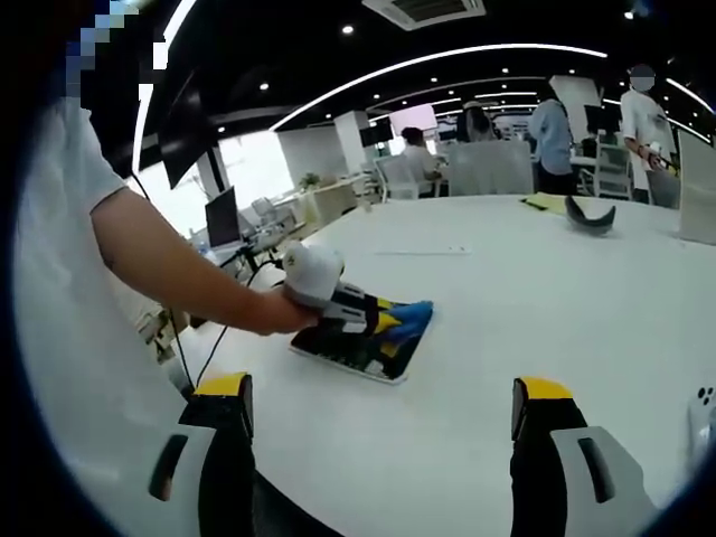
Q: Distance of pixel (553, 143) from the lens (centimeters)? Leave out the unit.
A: 135.5
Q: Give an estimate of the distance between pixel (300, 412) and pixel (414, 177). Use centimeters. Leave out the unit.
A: 222.3
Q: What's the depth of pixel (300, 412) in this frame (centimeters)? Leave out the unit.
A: 27.3
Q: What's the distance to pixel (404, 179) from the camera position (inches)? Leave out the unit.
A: 86.9
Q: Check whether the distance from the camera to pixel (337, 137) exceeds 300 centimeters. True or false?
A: True.
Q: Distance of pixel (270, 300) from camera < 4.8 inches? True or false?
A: False.
